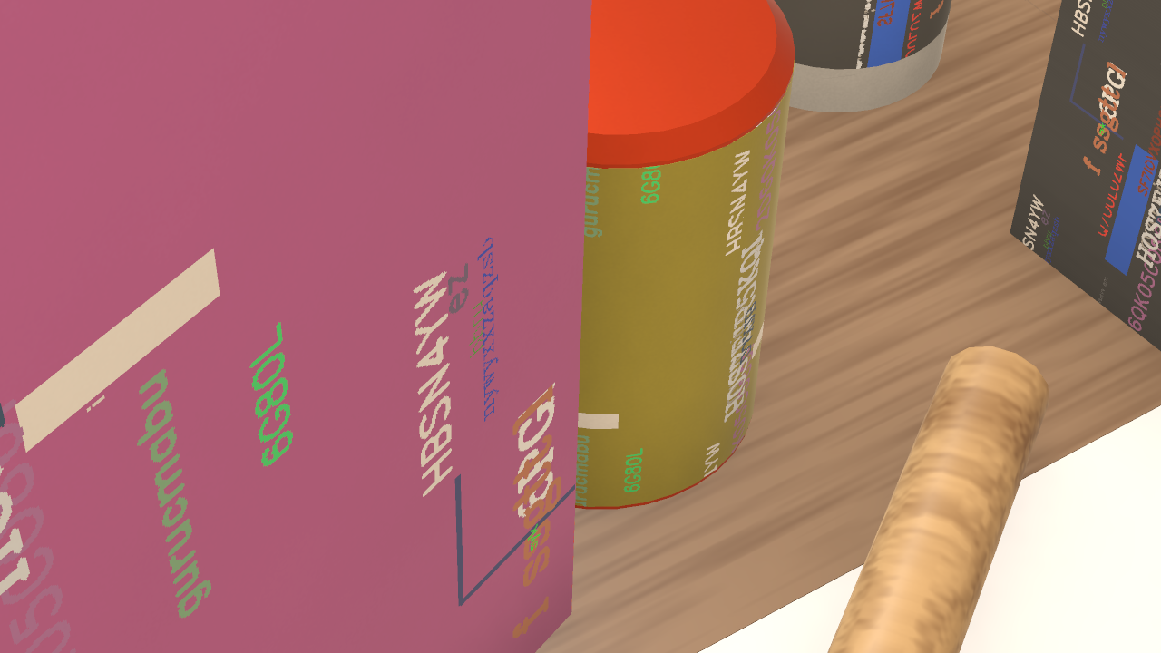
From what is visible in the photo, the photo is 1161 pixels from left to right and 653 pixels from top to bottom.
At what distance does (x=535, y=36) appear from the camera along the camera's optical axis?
0.344 meters

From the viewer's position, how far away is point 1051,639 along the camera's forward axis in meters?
0.470

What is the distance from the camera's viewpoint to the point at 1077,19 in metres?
0.504

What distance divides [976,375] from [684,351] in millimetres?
75

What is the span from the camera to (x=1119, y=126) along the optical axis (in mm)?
507

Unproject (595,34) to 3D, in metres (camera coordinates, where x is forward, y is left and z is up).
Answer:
(0.435, -0.003, 0.058)

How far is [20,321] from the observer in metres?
0.269

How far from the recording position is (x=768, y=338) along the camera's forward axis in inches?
20.89

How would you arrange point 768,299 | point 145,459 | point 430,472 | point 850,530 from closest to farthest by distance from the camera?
point 145,459
point 430,472
point 850,530
point 768,299

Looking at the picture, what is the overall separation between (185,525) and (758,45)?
16.8cm

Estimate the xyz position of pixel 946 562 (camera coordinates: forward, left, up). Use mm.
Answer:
(452, -76, -49)

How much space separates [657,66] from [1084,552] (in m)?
0.152

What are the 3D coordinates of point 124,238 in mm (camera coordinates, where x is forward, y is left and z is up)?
(279, 58, 11)

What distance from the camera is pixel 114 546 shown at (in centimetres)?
30.9

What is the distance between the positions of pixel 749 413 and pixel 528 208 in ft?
0.479

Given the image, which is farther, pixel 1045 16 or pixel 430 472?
pixel 1045 16

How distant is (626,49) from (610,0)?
0.63 inches

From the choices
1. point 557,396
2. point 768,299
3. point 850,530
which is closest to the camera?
point 557,396

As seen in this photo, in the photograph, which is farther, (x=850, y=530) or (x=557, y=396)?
(x=850, y=530)

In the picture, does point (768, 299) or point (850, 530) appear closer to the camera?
point (850, 530)

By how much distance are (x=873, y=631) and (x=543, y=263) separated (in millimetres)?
113

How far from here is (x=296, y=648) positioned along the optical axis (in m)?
0.370

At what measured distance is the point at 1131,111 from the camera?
502mm
